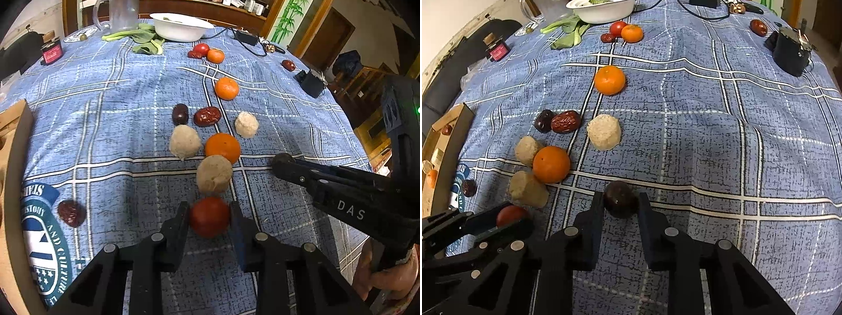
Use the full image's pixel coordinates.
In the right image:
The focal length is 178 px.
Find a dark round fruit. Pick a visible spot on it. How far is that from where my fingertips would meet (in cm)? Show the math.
Where the fingertips would meet: pixel (619, 200), depth ~ 12.9 cm
Dark round fruit: pixel (620, 202), depth ~ 11.1 cm
Ahead = object depth - fingertip depth = 11.1 - 12.9 = -1.8 cm
Right of the fingertips ~ 0.0 cm
Down from the fingertips ~ -0.4 cm
Straight-line distance = sqrt(ahead**2 + right**2 + down**2) = sqrt((-1.8)**2 + 0.0**2 + (-0.4)**2) = 1.8 cm
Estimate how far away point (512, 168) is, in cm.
17.7
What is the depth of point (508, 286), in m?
0.040
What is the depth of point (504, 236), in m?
0.100
